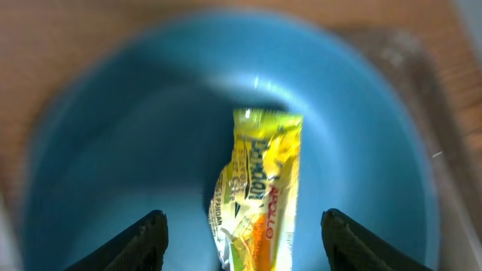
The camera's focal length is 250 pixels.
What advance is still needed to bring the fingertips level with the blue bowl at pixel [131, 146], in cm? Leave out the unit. 5.6
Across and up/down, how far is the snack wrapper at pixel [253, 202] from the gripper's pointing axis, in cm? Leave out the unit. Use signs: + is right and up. (0.7, -2.1)
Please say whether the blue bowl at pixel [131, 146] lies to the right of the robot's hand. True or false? false
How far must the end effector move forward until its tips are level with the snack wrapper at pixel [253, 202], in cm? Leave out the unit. 3.5
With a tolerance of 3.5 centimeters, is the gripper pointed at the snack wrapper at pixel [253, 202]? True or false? true
